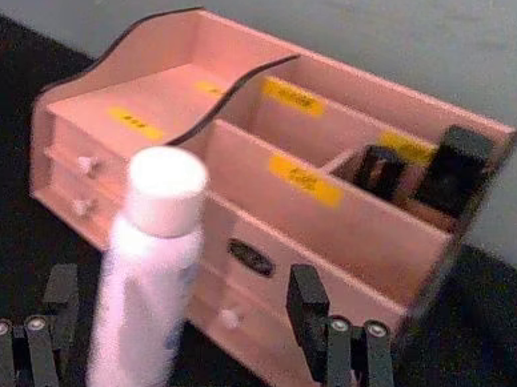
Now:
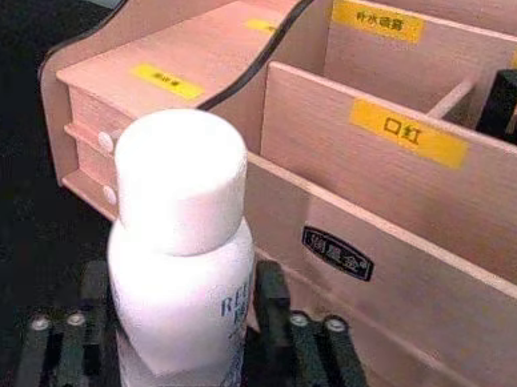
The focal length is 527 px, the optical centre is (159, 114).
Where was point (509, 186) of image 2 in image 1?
[366, 222]
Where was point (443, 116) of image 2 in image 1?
[330, 171]
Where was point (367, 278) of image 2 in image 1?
[269, 275]
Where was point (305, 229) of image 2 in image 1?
[231, 240]
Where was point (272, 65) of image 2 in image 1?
[217, 121]
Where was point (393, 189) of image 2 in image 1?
[293, 220]
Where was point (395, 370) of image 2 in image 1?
[282, 346]
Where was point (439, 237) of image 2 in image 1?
[320, 256]
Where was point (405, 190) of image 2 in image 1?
[301, 221]
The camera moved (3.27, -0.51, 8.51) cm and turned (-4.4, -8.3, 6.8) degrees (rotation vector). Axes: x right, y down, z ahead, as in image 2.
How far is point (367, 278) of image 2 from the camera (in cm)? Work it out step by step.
Match in image 1: (269, 275)
Lens distortion: small
Without the rotation = (269, 275) rotated by (4.4, 8.3, -6.8) degrees = (365, 219)
Shift in y = 219 - 278 = -59 px
Pixels from centre = 219 - 114 = 105 px
Depth = (focal length · move down - pixels from centre · move ahead) / shift = (527 · (-0.51) - 105 · 8.51) / (-59) = (-268.77 - 893.55) / (-59) = -1162.32 / (-59) = 19.7 cm
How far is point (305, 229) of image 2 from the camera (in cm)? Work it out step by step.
Match in image 1: (231, 240)
Lens distortion: small
Without the rotation = (231, 240) rotated by (4.4, 8.3, -6.8) degrees = (322, 187)
Shift in y = 187 - 229 = -42 px
Pixels from centre = 187 - 114 = 73 px
Depth = (focal length · move down - pixels from centre · move ahead) / shift = (527 · (-0.51) - 73 · 8.51) / (-42) = (-268.77 - 621.23) / (-42) = -890 / (-42) = 21.2 cm
